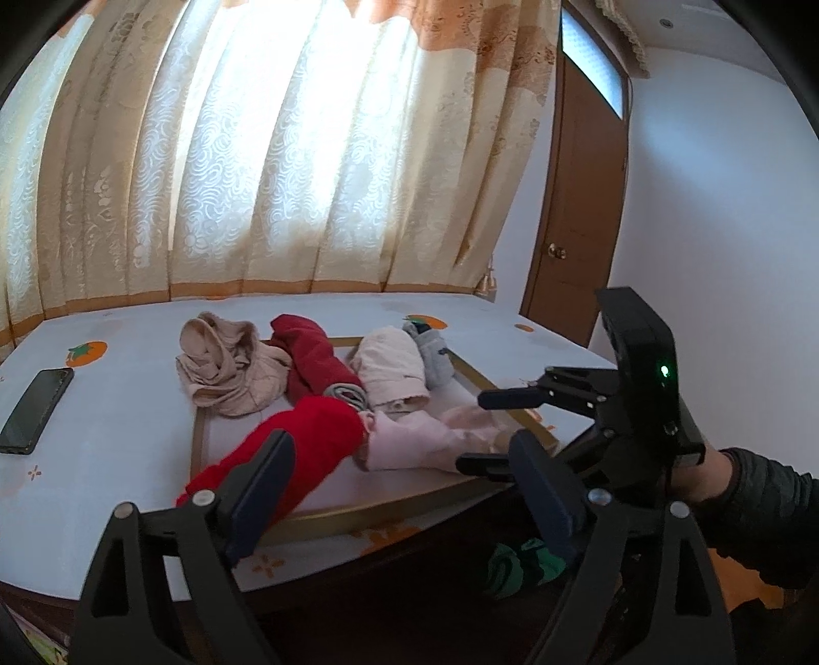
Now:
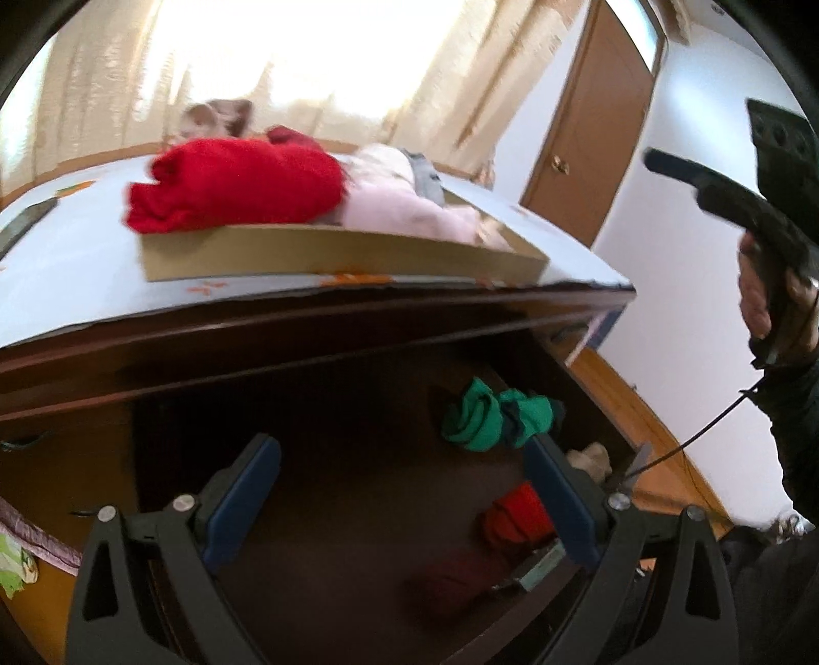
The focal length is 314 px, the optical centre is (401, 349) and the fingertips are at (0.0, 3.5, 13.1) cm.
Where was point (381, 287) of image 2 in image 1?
[409, 534]
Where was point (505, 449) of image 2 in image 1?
[528, 589]
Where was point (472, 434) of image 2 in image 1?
[498, 587]
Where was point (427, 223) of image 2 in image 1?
[441, 453]
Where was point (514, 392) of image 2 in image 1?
[534, 541]
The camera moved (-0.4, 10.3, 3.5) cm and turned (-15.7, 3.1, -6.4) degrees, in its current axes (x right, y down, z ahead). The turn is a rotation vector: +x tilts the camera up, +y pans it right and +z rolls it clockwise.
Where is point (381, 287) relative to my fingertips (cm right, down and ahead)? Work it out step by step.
Same point in image 1: (409, 534)
Lens distortion: too large to triangulate
Estimated depth ≈ 17.3 cm
Right of the camera = (x − centre x) × depth / focal length = (381 − 401) × 17.3 / 314 = -1.1 cm
Down from the camera = (y − centre y) × depth / focal length = (287 − 349) × 17.3 / 314 = -3.4 cm
Offset = (right, down, depth) − fingertips = (-1.1, -3.4, 17.3) − (0.0, 3.5, 13.1) = (-1.1, -6.9, 4.2) cm
Is that point where the fingertips would close? no
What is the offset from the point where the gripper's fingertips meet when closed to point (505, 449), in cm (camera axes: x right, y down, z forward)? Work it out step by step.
Same point in image 1: (528, 589)
Lens distortion: too large to triangulate
Estimated depth ≈ 28.8 cm
Right of the camera ≈ 10.3 cm
Down from the camera ≈ 9.9 cm
Offset = (right, down, depth) − fingertips = (10.3, 9.9, 28.8) − (0.0, 3.5, 13.1) = (10.3, 6.4, 15.7) cm
Is that point where the fingertips would close? no
